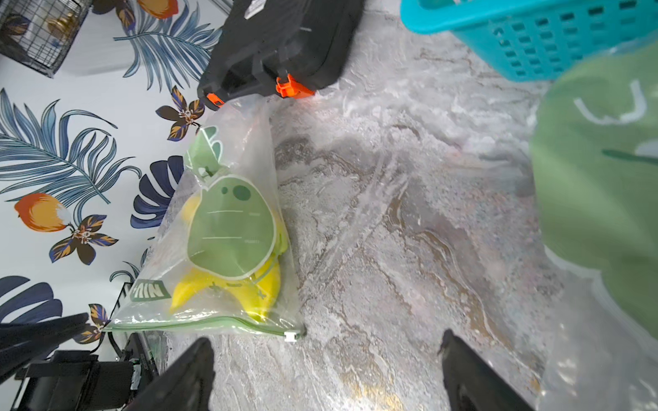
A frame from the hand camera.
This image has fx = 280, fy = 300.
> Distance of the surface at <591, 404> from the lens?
Maybe 0.146 m.
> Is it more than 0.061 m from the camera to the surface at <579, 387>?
yes
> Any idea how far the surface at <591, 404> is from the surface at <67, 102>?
Around 0.897 m.
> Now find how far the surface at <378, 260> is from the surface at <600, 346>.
I'd say 0.146 m.
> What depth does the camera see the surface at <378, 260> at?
About 0.254 m.
